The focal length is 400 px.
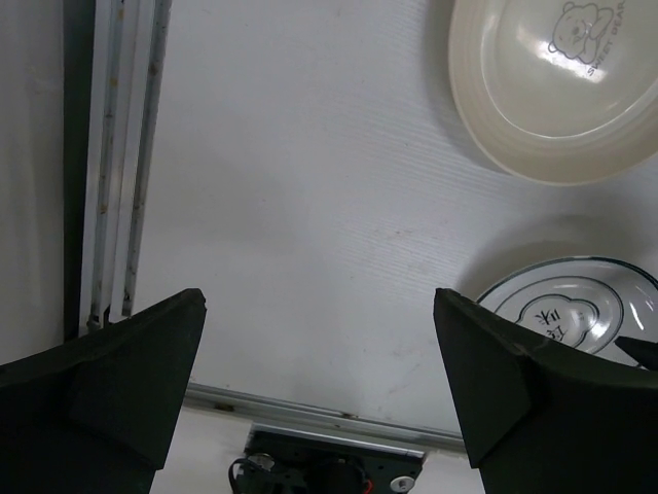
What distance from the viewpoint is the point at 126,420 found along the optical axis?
0.094 metres

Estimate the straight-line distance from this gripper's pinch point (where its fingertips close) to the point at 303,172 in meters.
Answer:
0.173

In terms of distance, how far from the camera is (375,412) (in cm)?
42.6

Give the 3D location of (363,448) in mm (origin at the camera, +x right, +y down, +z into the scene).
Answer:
(35, 219, 448)

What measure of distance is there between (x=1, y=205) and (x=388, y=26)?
1.014 ft

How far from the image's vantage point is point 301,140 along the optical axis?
293 mm

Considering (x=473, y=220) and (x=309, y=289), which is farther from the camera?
(x=309, y=289)

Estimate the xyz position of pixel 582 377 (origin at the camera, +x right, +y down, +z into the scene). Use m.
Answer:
(0.042, 0.021, 0.066)

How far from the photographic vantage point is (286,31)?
260 mm

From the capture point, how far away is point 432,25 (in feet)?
0.858

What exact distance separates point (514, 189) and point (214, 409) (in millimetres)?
354

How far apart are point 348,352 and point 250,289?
0.373 ft

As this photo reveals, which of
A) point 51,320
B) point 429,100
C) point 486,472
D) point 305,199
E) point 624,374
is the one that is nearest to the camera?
point 624,374

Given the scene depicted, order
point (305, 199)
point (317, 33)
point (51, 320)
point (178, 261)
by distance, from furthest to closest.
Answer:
1. point (51, 320)
2. point (178, 261)
3. point (305, 199)
4. point (317, 33)

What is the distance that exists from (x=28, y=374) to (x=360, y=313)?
307mm

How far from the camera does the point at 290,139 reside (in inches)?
11.49

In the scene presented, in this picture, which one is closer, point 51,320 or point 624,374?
point 624,374

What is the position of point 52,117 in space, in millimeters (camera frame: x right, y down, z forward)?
(-220, -106, 313)

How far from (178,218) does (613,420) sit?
0.312m

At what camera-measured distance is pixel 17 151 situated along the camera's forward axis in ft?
0.975

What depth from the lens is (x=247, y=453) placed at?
441 millimetres

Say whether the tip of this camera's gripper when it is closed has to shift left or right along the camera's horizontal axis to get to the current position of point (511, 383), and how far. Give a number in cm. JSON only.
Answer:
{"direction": "right", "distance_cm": 4.3}

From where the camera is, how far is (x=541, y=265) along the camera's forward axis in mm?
340

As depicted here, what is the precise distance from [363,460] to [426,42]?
1.403 ft

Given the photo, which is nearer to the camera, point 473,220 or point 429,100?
point 429,100

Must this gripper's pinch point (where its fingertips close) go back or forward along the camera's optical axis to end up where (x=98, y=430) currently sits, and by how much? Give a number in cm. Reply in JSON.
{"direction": "back", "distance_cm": 6.7}

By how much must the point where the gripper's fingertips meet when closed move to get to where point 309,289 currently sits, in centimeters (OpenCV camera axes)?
(-1.3, 1.6, 20.2)
